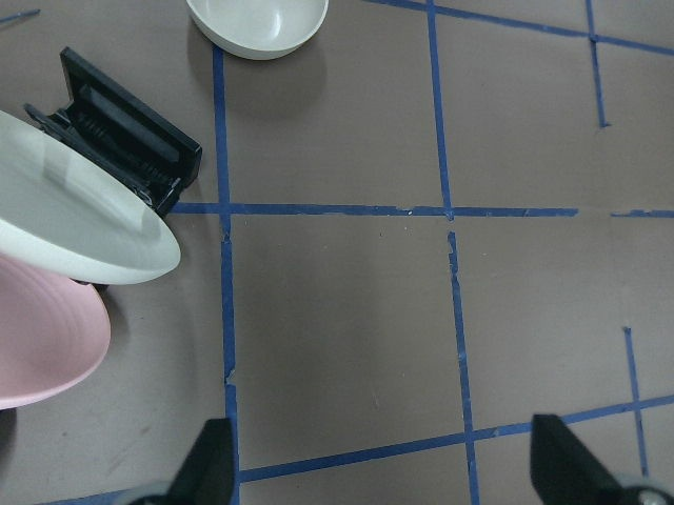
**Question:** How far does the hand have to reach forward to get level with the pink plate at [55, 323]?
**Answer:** 187mm

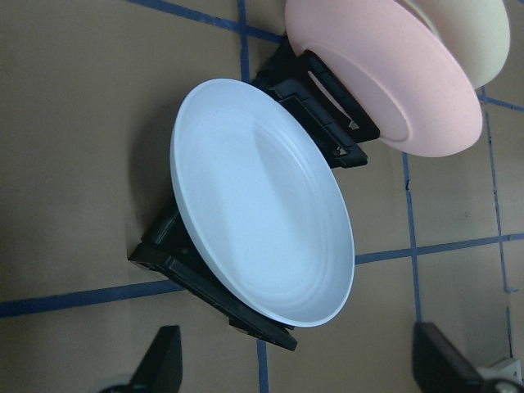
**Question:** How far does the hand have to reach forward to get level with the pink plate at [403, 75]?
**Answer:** 116mm

